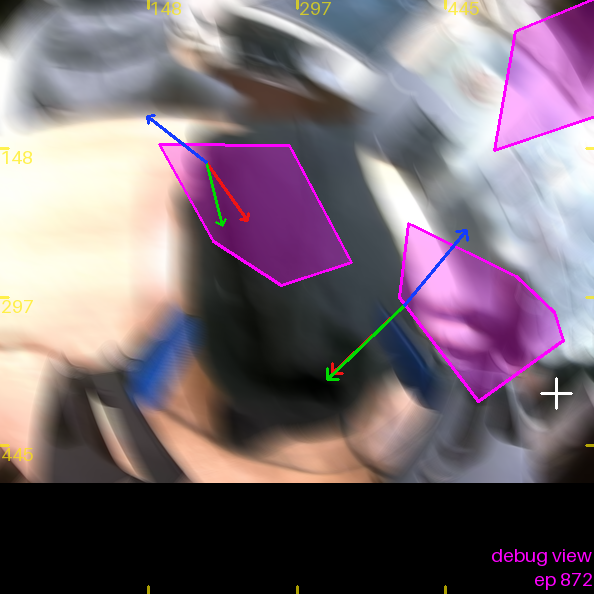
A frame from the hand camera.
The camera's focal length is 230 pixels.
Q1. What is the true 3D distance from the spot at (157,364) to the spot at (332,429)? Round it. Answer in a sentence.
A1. I'd say 16 cm.

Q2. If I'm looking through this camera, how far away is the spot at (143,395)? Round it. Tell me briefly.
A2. Roughly 5 cm from the viewpoint.

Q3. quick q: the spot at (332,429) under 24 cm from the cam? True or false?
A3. true

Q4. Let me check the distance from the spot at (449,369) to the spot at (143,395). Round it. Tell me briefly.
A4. ~10 cm

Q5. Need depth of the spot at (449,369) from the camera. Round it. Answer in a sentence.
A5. Its depth is about 6 cm.

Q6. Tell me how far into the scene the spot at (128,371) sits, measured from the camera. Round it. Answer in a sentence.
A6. Its depth is about 6 cm.

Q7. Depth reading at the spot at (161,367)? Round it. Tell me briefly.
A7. Approximately 7 cm.

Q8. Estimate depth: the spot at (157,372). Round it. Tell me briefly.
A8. Depth: 7 cm.

